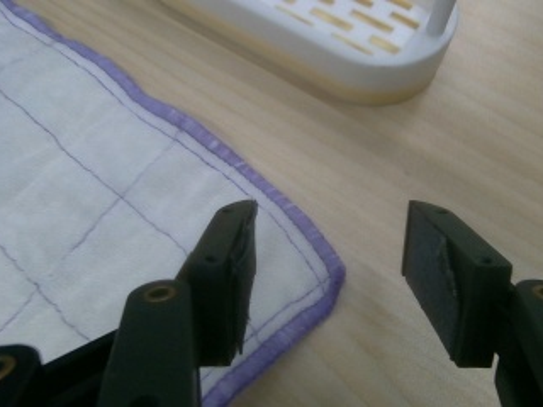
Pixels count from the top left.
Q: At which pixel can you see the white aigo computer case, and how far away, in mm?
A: I don't see the white aigo computer case anywhere in the frame.
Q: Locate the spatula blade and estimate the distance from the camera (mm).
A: I don't see any spatula blade in this image.
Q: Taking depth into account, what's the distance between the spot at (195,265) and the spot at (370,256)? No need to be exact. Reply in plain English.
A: Around 85 millimetres, point to point.
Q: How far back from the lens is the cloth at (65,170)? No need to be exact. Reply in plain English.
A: The depth is 165 millimetres.
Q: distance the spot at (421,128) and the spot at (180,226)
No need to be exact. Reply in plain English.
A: My estimate is 110 millimetres.
